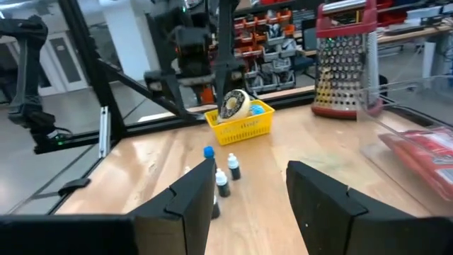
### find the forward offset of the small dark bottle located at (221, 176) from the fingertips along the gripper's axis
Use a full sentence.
Measured along the approach axis, the fingertips are short of the small dark bottle located at (221, 176) by 21.4 centimeters.

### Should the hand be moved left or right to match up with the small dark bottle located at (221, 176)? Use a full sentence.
In the photo, the small dark bottle located at (221, 176) is found to the left of the gripper.

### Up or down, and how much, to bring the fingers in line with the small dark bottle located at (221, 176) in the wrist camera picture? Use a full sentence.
In the tool frame, the up-or-down offset from the tool line to the small dark bottle located at (221, 176) is 14.2 centimeters down.

